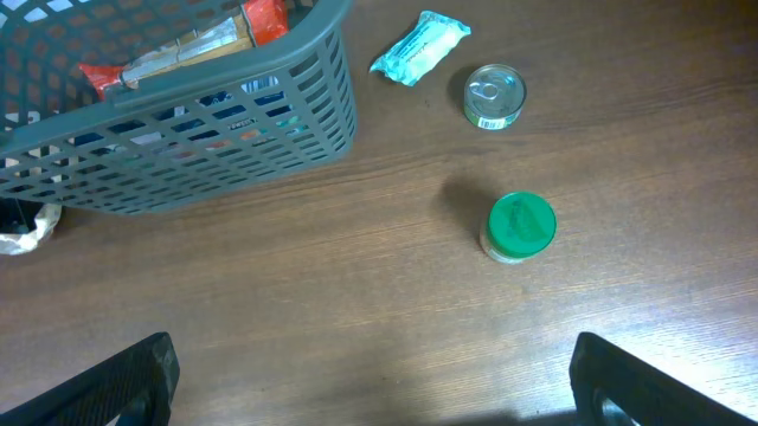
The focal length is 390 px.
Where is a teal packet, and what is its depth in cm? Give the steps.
Location: (419, 51)
Edges: (406, 37), (435, 64)
Size in pixels = sqrt((435 - 406)**2 + (64 - 37)**2) = 40 px
Real size ~ 5.5 cm
Depth = focal length * real size / size in pixels = 390 * 5.5 / 40 = 53.6 cm
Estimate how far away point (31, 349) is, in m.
0.513
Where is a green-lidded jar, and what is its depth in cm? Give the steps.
Location: (519, 226)
Edges: (495, 206), (540, 251)
Size in pixels = sqrt((540 - 495)**2 + (251 - 206)**2) = 64 px
Real size ~ 6.2 cm
Depth = focal length * real size / size in pixels = 390 * 6.2 / 64 = 37.8 cm
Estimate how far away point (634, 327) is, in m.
0.424
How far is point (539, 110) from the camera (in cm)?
49.7
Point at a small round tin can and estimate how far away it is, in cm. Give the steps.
Location: (495, 86)
Edges: (495, 64), (495, 129)
Size in pixels = 129 - 64 = 65 px
Real size ~ 8.2 cm
Depth = focal length * real size / size in pixels = 390 * 8.2 / 65 = 49.2 cm
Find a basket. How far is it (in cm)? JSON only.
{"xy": [238, 120], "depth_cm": 31.3}
